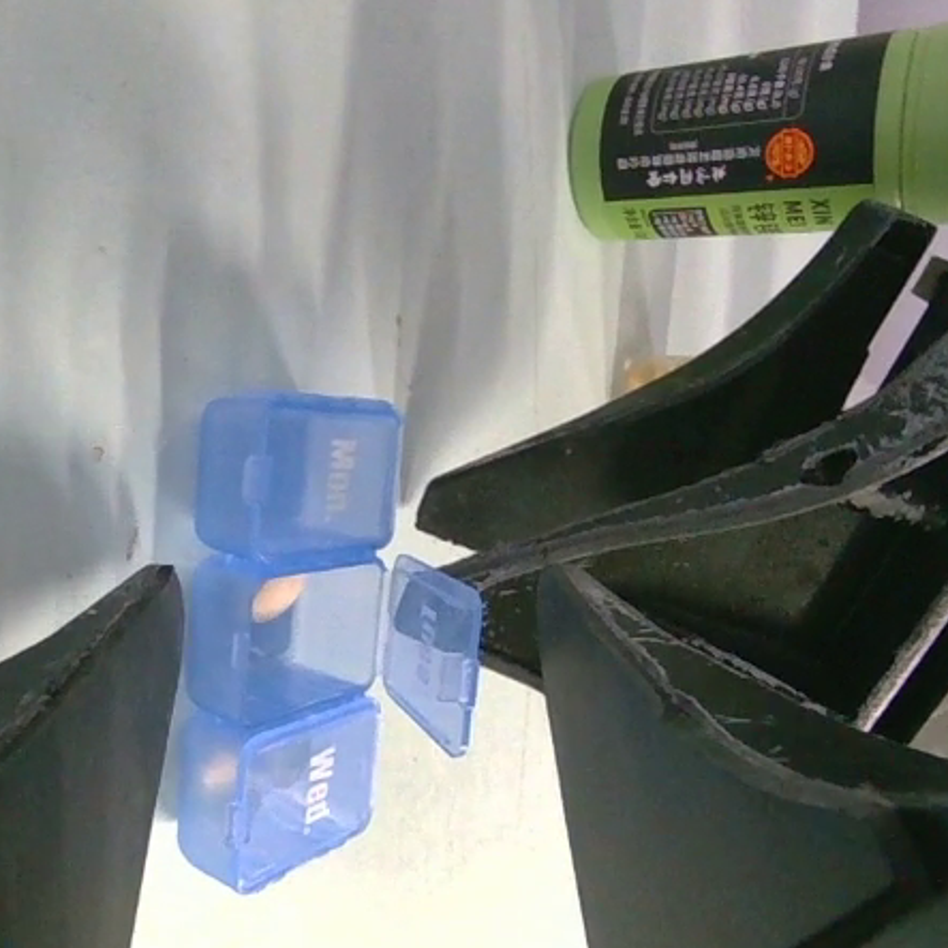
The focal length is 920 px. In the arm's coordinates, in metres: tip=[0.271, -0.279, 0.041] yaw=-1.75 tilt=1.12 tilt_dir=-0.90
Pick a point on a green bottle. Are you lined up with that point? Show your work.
Green bottle: at (745, 144)
Where the gripper would land if it went straight down: (285, 580)
Gap right in the picture ≈ 0.147 m
Gap up in the picture ≈ 0.094 m
Picture right, in the arm's axes = (cos(yaw), sin(yaw)) = (cos(-1.75), sin(-1.75)) = (-0.178, -0.984)
Picture up, in the arm's axes = (-sin(yaw), cos(yaw)) = (0.984, -0.178)
Move = gap right × picture right + gap up × picture up = 0.147 × (-0.178, -0.984) + 0.094 × (0.984, -0.178) = (0.066, -0.161) m
Target = tip + move = (0.271, -0.279) + (0.066, -0.161) = (0.337, -0.440) m
Length of the move = √(0.066² + (-0.161)²) = 0.174 m
Lined up (within 0.02 m)? 0.174 ≥ 0.02, so no
